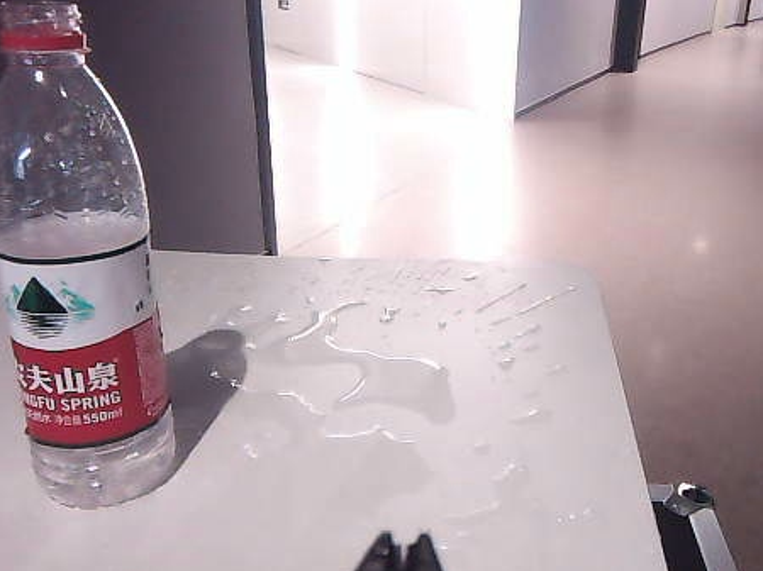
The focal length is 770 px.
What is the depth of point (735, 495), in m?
1.643
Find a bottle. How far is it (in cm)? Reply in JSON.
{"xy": [61, 178], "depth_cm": 30.6}
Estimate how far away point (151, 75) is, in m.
1.945
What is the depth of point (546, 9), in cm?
529.2
